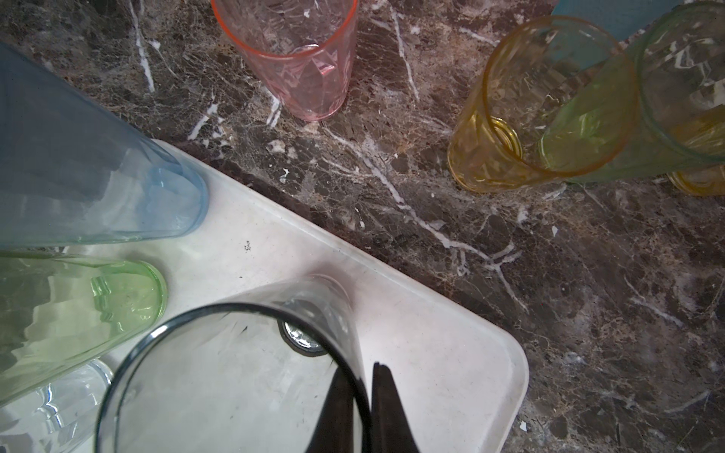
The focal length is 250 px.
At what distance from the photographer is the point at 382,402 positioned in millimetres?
71

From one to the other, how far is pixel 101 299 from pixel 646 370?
0.421m

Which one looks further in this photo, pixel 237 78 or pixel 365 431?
pixel 237 78

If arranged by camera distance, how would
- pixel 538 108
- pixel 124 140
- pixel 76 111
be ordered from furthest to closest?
pixel 538 108, pixel 124 140, pixel 76 111

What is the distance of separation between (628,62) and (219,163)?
286 millimetres

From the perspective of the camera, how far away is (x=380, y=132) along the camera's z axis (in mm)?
229

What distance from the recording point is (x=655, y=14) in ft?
0.595

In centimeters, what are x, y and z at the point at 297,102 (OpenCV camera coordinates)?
(-4.6, -9.3, 19.1)

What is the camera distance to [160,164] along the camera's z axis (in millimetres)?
163

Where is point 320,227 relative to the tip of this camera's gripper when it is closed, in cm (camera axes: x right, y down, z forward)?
(-3.1, -5.6, 11.6)

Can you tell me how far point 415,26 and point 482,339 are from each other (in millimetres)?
267

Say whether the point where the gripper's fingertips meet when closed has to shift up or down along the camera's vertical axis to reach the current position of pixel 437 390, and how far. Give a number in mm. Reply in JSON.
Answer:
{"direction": "down", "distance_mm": 71}

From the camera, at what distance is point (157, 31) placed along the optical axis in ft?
0.771

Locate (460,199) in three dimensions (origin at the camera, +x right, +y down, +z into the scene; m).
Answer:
(0.090, -0.029, 0.225)

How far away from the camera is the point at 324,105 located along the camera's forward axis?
202mm

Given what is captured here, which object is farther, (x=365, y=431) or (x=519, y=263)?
(x=519, y=263)

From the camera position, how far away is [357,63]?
232 mm

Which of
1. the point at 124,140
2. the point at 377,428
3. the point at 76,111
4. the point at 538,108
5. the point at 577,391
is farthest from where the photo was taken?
the point at 577,391

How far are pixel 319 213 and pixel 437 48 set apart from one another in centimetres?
17.8

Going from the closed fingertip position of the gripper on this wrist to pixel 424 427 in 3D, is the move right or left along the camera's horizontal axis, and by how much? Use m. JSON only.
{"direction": "right", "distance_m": 0.055}

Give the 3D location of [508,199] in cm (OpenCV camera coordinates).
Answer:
(13.2, -2.9, 22.5)

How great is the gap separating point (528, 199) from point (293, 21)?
26.0 centimetres

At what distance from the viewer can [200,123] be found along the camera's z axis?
23.0cm

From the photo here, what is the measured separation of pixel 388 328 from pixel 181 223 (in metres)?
0.184

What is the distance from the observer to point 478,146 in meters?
0.156

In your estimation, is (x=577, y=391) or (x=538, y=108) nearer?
(x=538, y=108)

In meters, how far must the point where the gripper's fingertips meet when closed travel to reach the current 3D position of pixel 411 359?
0.136
